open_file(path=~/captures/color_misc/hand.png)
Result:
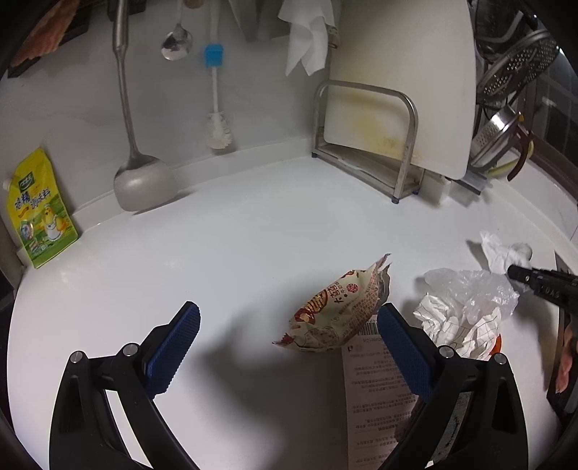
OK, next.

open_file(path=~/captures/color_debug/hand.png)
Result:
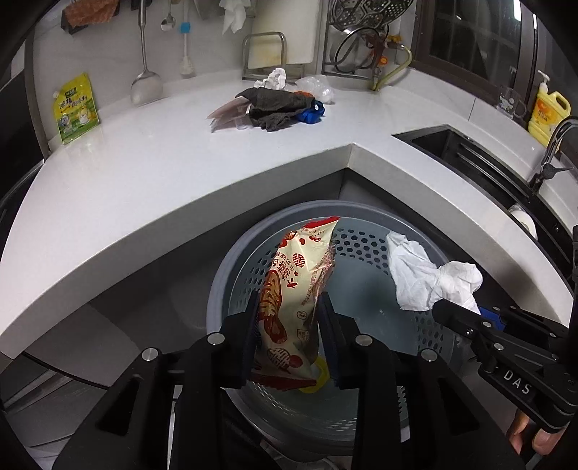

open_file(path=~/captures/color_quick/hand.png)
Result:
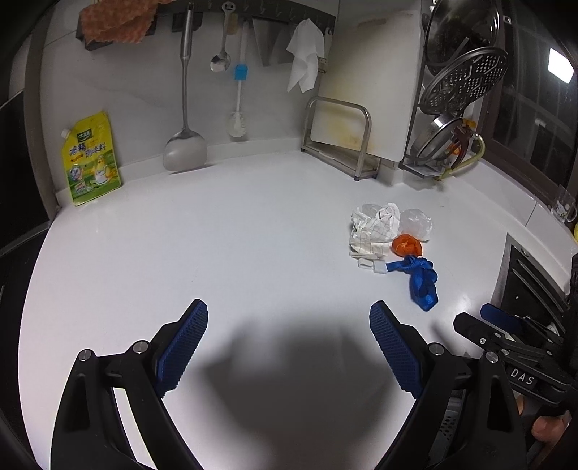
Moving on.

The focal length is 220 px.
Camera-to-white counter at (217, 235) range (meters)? ~0.281 m
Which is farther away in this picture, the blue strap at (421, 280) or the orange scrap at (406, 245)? The orange scrap
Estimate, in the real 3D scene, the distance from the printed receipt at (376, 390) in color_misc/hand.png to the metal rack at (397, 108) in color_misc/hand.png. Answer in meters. ~0.332 m
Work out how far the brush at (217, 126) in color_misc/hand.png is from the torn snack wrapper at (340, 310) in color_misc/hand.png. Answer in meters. ~0.324 m
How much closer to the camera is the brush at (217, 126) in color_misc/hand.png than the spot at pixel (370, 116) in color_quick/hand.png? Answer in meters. 0.073 m
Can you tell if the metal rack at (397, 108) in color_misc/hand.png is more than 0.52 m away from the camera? No
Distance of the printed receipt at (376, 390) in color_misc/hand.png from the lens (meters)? ~0.116 m
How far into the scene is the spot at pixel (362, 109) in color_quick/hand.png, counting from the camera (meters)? ~0.385 m
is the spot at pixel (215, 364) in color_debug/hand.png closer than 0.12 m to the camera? Yes
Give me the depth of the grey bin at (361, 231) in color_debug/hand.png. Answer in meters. ~0.282 m
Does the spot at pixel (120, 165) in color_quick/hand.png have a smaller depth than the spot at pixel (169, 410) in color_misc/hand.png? No
